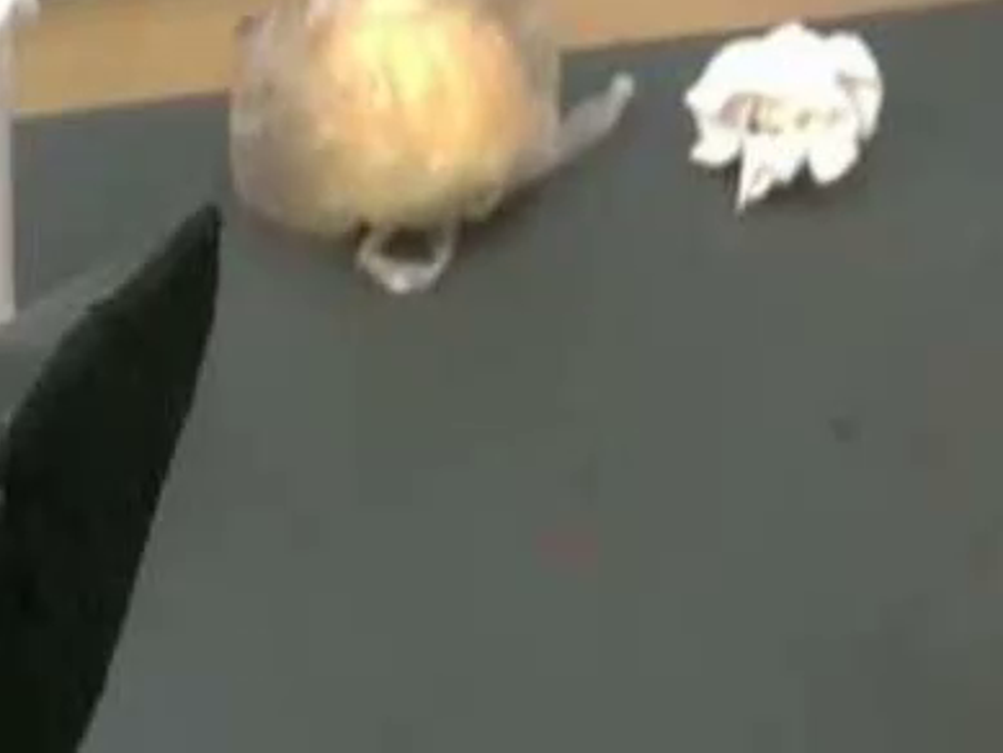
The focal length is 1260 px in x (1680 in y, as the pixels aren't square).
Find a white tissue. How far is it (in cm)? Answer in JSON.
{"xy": [782, 107], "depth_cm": 40.4}
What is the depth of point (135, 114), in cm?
45.9
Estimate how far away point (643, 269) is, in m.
0.36
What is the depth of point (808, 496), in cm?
28.2
